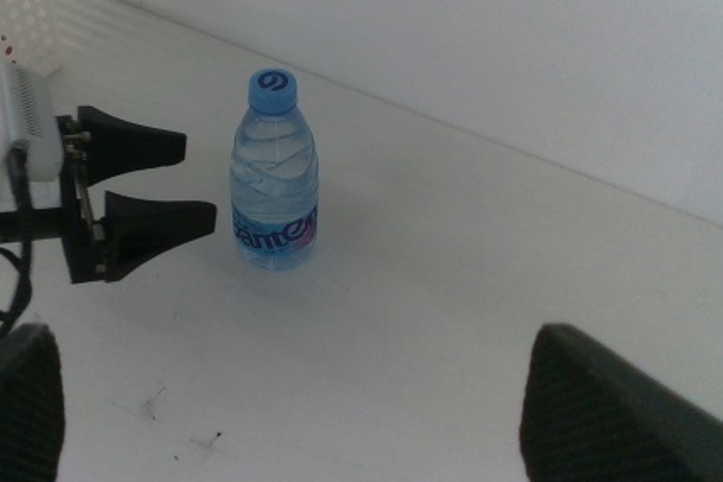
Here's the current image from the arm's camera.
Q1. Would moving the gripper 880 millimetres in its pointing direction leave it still before the bottle? True or false?
A1. False

Q2. hand lined up w/ the bottle to within 50 millimetres? True or false?
A2. False

